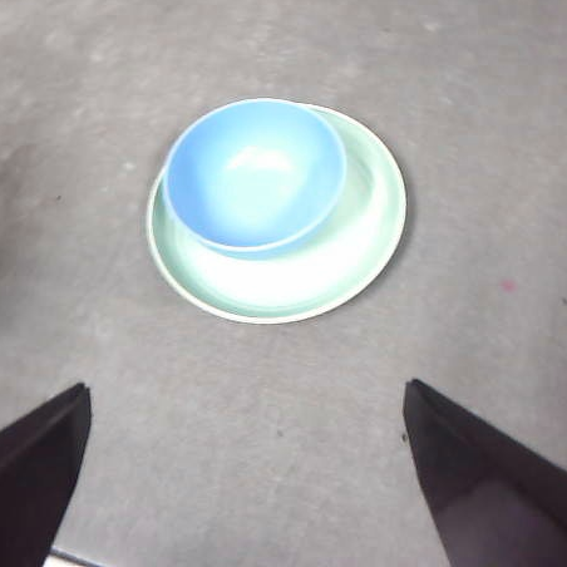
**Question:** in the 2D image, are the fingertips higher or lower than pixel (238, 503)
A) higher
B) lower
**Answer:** A

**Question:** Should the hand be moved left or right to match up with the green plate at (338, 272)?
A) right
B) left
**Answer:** A

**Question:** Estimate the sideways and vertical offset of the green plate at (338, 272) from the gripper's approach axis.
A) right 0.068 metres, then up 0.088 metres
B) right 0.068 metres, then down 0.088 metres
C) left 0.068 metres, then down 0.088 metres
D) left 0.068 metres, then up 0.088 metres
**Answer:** B

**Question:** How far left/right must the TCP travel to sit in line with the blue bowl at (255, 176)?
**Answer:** Right 0.007 metres

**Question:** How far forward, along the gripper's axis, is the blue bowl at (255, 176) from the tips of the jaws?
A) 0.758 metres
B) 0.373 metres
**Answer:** B

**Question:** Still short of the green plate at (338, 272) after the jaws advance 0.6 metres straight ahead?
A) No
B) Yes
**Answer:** A

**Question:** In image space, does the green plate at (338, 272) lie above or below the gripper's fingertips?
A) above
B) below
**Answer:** A

